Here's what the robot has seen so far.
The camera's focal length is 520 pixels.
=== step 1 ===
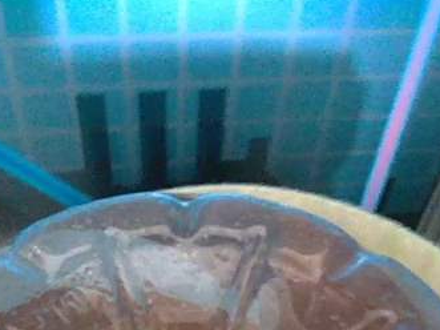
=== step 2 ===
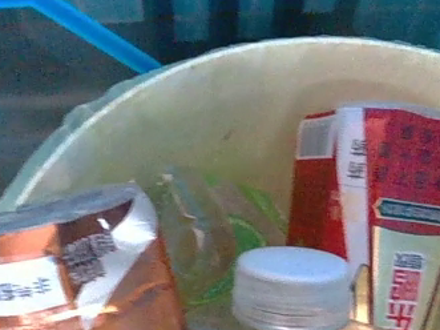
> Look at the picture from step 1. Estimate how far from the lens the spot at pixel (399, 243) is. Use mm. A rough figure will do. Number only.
270
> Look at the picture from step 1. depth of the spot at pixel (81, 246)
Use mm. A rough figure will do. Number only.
78
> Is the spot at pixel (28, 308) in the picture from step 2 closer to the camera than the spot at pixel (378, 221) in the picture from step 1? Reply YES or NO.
YES
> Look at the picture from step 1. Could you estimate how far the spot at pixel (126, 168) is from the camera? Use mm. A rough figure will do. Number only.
402
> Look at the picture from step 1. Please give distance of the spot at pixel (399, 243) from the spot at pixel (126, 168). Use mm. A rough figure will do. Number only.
214
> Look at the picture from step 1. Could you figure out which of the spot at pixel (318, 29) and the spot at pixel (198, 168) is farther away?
spot at pixel (198, 168)
